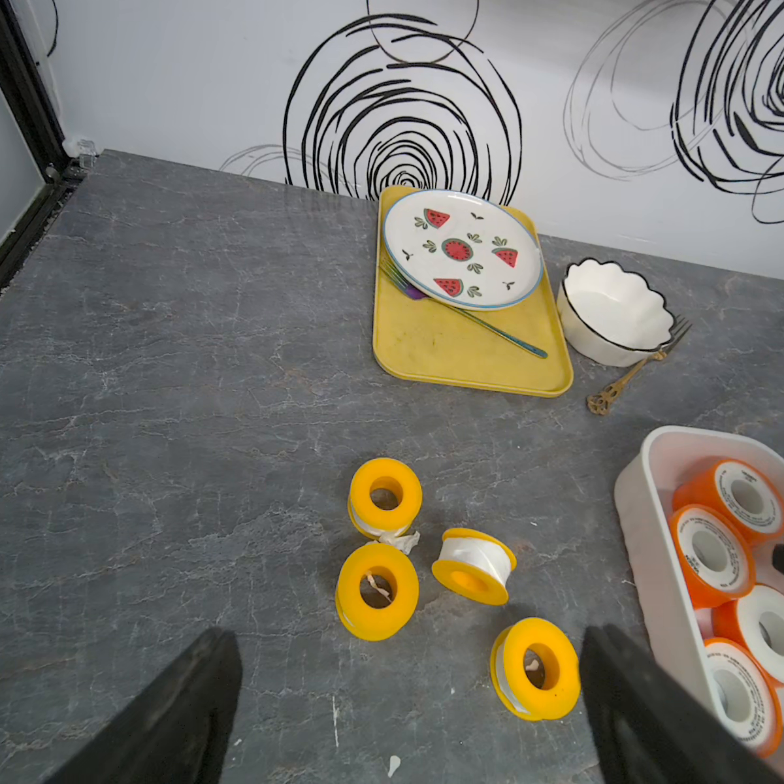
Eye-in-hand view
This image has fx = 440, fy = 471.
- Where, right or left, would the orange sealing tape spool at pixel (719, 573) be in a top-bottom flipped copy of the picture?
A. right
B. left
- A
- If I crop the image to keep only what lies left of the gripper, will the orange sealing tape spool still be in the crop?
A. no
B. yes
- A
